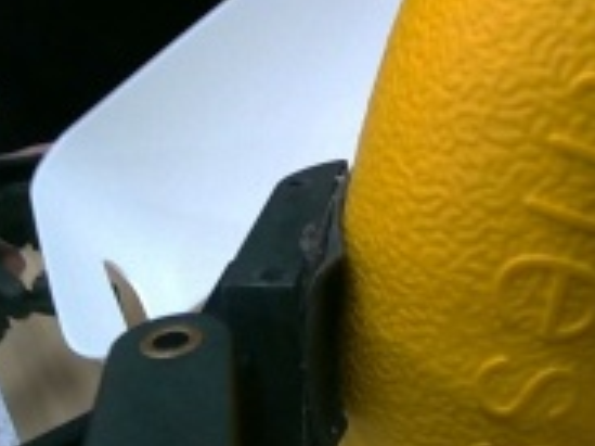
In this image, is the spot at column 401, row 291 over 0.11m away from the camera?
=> no
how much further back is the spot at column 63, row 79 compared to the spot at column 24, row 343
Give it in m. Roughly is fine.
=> around 0.78m
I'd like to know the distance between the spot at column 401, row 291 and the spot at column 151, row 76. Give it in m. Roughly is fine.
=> around 0.32m
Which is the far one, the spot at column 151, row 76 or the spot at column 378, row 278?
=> the spot at column 151, row 76
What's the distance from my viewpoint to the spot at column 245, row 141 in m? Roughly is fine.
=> around 0.39m
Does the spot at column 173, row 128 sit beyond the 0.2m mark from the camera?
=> yes
